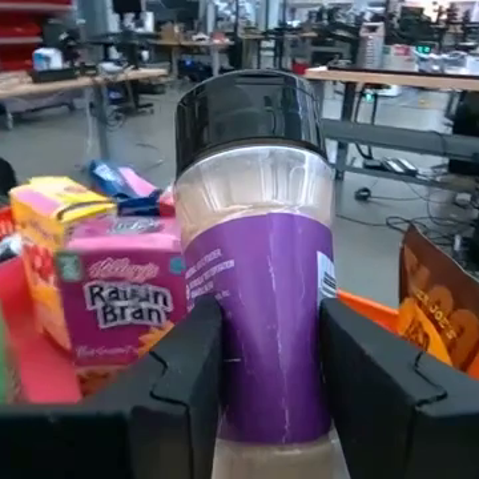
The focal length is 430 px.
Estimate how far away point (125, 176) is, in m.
0.32
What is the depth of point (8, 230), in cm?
43.5
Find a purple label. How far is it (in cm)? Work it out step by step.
Location: (260, 258)
Opposite edges: (256, 215), (272, 442)
Size in pixels = √((272 - 256)² + (442 - 215)²) = 228 px
Actual size ≈ 4.9 cm
Depth = focal length × actual size / size in pixels = 430 × 4.9 / 228 = 9.2 cm
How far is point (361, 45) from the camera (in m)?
2.32
